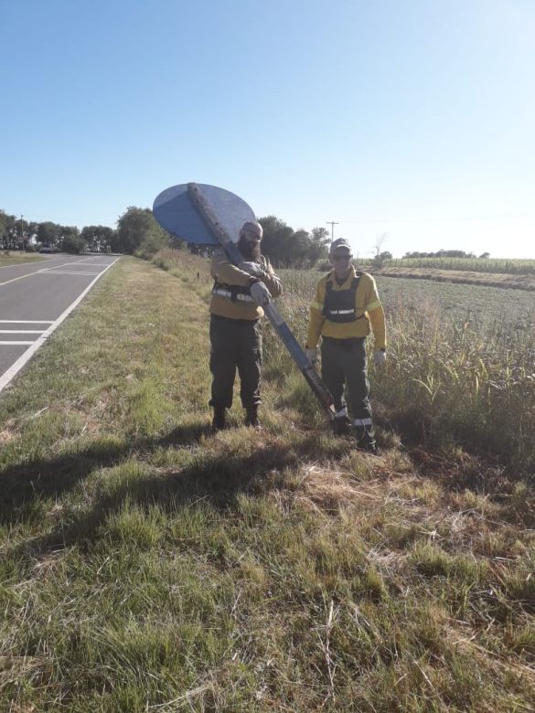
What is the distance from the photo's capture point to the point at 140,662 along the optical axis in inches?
63.4

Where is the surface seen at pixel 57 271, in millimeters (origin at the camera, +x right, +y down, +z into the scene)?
(-11266, -4531, 21906)

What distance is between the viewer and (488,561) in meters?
2.31

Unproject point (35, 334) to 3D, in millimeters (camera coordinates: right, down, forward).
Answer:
(-4260, -411, 7500)

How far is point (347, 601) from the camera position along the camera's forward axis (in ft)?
6.36

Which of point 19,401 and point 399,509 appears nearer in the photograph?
point 399,509

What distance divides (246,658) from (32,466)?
2235mm

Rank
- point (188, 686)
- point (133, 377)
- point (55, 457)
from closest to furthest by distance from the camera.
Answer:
point (188, 686) → point (55, 457) → point (133, 377)

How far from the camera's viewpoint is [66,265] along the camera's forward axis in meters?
28.2

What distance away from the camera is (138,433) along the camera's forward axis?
12.5 ft

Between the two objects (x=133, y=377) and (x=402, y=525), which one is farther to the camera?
(x=133, y=377)

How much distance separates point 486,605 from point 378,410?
276cm

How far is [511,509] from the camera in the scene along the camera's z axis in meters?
2.93

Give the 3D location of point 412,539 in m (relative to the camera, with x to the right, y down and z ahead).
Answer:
(0.88, 1.11, 2.48)

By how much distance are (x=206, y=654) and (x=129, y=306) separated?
387 inches

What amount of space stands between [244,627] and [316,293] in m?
3.05

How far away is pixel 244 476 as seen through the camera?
3.12m

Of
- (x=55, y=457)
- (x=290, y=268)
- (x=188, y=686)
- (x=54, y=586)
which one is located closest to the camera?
(x=188, y=686)

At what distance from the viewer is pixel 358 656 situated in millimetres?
1697

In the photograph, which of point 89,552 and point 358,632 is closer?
point 358,632

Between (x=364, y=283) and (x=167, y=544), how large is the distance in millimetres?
2755

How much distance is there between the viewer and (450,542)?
249 centimetres

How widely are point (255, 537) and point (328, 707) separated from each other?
95 centimetres
